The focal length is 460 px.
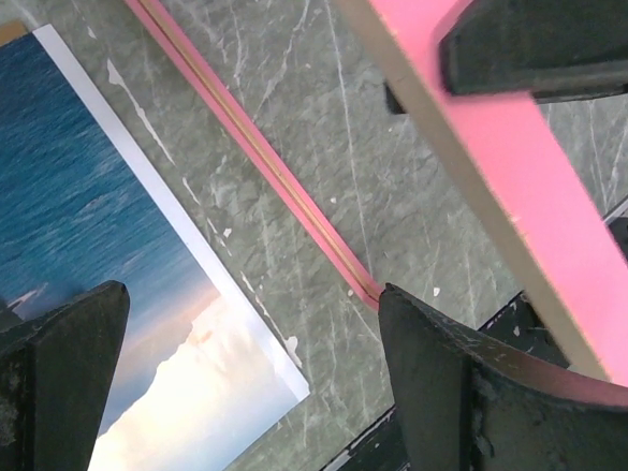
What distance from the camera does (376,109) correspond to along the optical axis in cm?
48.2

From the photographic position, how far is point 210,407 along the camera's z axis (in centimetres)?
41.2

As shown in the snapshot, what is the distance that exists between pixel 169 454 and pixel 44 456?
0.35m

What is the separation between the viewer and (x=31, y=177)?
1.120 ft

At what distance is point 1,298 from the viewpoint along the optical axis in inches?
13.20

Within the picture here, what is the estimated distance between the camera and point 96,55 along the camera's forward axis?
36.4 centimetres

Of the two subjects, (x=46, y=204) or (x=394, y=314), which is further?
(x=46, y=204)

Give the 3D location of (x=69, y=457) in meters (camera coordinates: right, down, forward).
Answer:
(-0.057, 0.052, 0.102)

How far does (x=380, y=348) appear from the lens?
494mm

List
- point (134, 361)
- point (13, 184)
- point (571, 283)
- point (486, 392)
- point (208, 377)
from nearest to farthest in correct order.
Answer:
point (486, 392) → point (571, 283) → point (13, 184) → point (134, 361) → point (208, 377)

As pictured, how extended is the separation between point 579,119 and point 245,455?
1.834 feet

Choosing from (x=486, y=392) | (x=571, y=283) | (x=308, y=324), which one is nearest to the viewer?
(x=486, y=392)

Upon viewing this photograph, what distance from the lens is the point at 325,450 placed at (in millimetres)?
470

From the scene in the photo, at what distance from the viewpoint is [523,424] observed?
68mm

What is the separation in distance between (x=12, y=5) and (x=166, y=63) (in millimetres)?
123

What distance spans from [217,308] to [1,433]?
33.9cm

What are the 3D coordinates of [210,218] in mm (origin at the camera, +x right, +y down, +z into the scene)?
(-93, -15, 411)

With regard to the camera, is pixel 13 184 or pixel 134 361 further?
pixel 134 361

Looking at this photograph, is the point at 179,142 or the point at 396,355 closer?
the point at 396,355

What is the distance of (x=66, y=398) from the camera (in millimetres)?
100

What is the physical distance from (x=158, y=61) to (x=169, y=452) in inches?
13.43

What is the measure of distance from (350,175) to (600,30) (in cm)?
37.5

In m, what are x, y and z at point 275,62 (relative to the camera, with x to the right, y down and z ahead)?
(-0.037, -0.162, 0.432)
